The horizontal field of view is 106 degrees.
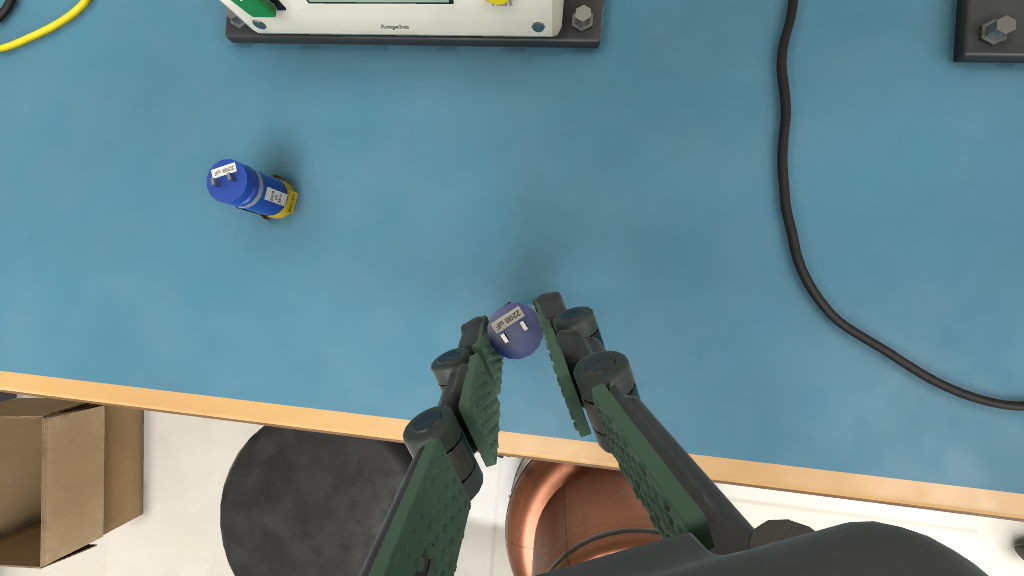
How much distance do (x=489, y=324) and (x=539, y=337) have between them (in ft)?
0.07

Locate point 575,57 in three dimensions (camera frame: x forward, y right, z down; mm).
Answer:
(240, 40, -143)

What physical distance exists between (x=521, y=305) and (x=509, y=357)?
0.02m

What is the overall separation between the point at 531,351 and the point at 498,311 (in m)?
0.02

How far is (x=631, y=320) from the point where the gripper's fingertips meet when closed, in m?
0.09

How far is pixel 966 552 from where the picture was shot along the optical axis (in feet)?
3.15

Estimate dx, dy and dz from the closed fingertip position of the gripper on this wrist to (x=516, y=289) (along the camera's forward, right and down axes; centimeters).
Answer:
(7.2, 0.0, -2.5)

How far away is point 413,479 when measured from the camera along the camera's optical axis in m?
0.09

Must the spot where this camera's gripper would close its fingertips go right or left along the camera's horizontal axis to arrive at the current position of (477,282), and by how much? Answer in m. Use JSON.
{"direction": "left", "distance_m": 0.025}

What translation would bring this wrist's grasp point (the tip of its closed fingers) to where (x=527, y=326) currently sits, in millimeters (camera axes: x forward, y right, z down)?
(2, 4, -9)

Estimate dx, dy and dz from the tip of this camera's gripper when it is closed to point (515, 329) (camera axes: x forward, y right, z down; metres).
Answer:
(0.003, -0.002, -0.007)

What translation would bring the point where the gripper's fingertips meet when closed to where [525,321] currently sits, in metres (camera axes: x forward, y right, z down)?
(0.003, 0.003, -0.011)

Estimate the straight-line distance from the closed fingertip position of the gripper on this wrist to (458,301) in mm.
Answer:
86

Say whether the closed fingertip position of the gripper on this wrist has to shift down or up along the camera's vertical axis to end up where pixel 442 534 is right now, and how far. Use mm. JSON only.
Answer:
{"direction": "down", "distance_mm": 34}

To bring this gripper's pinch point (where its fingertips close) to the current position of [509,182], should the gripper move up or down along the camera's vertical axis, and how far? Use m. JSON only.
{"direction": "up", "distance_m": 0.092}

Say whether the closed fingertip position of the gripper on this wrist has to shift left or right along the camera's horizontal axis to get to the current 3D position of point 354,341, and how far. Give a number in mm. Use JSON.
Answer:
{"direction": "left", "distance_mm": 105}

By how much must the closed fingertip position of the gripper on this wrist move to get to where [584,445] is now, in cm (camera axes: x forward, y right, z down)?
(6.5, 4.1, 7.0)

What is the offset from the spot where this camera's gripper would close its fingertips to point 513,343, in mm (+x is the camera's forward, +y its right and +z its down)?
(3, -3, -1)

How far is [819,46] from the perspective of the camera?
226 millimetres

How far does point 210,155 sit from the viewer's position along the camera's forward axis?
0.26 meters
